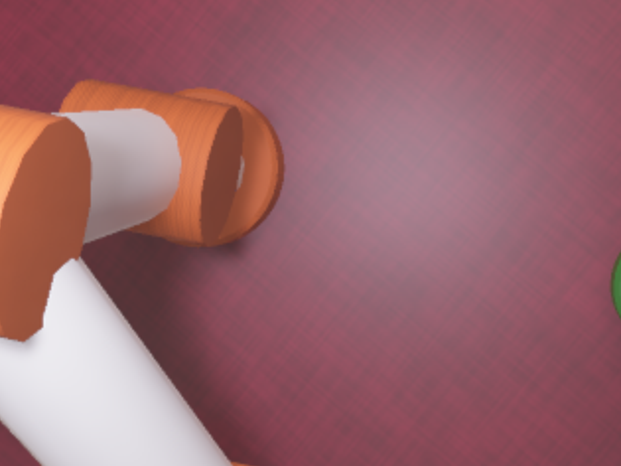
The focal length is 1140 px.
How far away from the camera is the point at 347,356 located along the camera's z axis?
2.947ft

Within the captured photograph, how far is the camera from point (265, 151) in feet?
2.850

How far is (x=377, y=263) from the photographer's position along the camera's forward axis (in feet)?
2.927

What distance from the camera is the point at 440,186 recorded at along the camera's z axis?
34.74 inches
